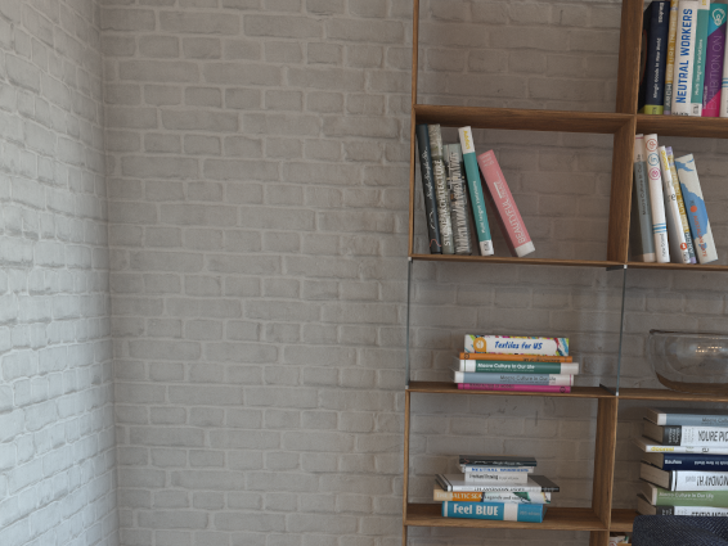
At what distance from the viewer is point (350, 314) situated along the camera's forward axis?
3921 mm

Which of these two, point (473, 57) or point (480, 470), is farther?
point (473, 57)

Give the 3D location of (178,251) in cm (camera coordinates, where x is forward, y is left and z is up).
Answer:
(396, 62, 6)

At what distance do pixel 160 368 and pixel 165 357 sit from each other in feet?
0.13

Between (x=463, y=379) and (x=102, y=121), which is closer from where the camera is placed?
(x=463, y=379)

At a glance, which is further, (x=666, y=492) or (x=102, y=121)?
(x=102, y=121)

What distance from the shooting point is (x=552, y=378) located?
354 centimetres

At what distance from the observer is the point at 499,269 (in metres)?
3.89

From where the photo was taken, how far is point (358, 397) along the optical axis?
3915mm

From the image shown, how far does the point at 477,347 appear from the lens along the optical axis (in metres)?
3.56

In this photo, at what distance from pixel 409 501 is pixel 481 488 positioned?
441 mm

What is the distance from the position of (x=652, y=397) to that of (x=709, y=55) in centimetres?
102

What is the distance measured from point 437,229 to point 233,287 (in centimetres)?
78

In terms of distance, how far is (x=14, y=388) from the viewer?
304 cm

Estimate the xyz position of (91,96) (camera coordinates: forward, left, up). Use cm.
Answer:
(385, 84, 52)

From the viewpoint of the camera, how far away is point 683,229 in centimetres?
352

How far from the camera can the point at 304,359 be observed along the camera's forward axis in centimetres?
393

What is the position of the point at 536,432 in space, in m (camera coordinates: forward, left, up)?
(3.87, -0.60, -0.54)

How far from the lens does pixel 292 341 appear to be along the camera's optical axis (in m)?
3.93

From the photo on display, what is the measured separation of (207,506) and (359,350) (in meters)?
0.77

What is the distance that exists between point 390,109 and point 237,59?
20.2 inches
